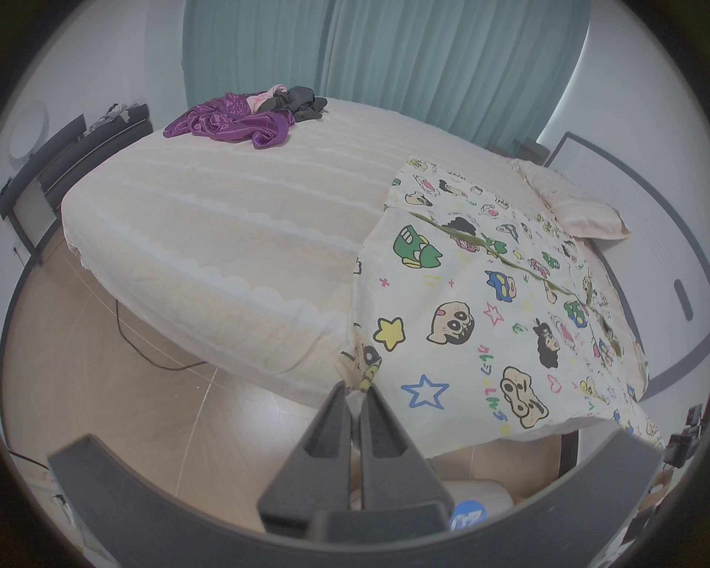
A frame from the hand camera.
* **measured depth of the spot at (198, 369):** 42.6cm
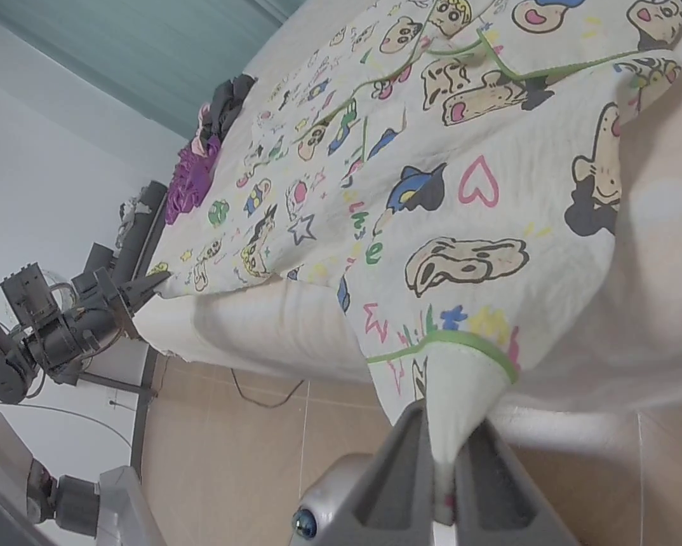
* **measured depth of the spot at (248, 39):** 170.6cm
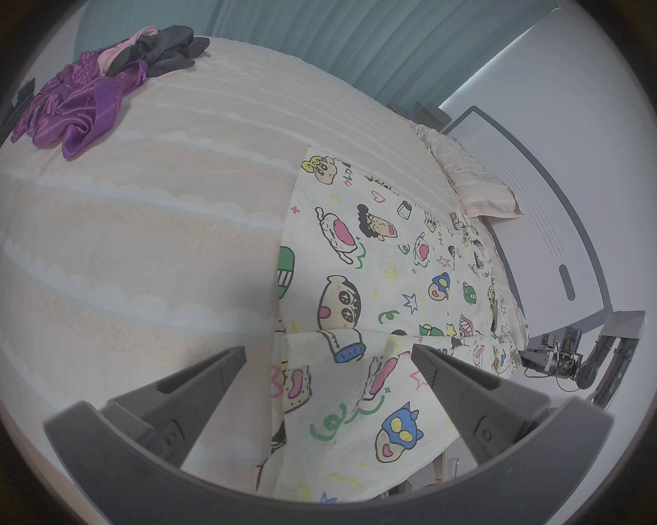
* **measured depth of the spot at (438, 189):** 44.7cm
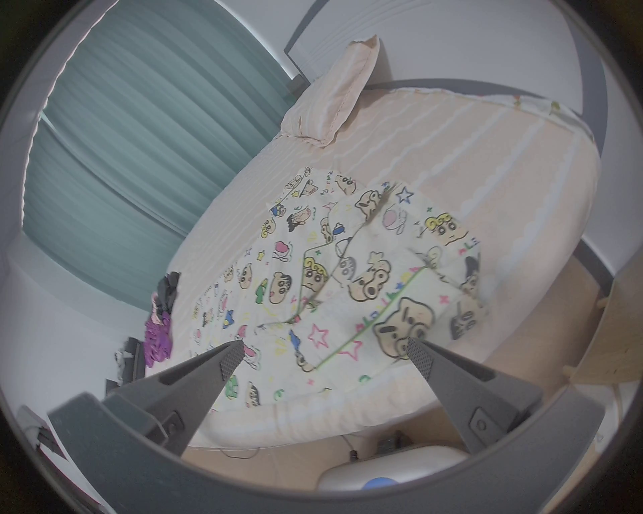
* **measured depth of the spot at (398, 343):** 12.5cm
